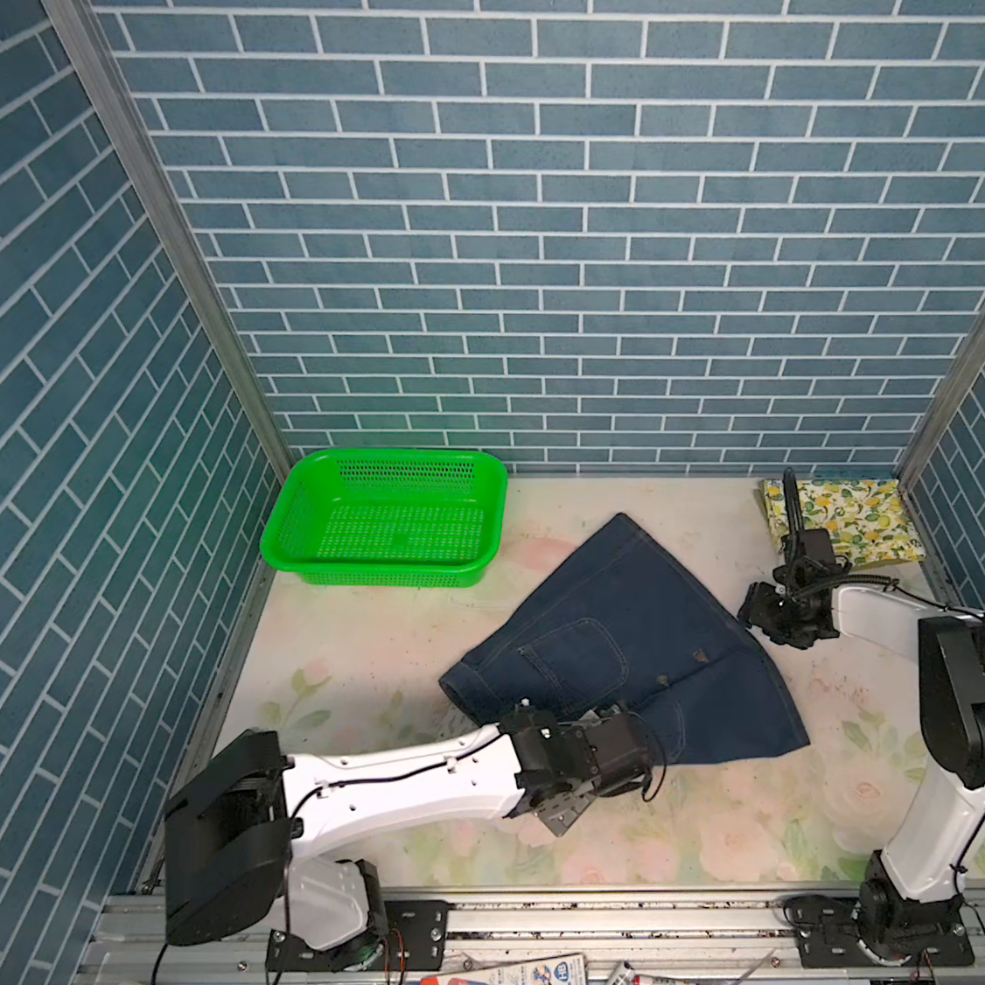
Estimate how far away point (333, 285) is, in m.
0.97
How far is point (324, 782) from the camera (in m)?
0.45
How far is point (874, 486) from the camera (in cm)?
115.3
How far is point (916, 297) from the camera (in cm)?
100.3
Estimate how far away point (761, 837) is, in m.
0.83
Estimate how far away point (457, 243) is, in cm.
92.8
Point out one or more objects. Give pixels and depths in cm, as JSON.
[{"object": "green plastic basket", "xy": [338, 518], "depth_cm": 118.1}]
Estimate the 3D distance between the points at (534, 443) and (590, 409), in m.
0.13
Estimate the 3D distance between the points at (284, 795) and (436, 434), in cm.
85.2
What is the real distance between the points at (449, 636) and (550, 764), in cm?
51.0
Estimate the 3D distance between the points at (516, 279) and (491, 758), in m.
0.72
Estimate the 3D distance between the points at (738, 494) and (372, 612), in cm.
70.0
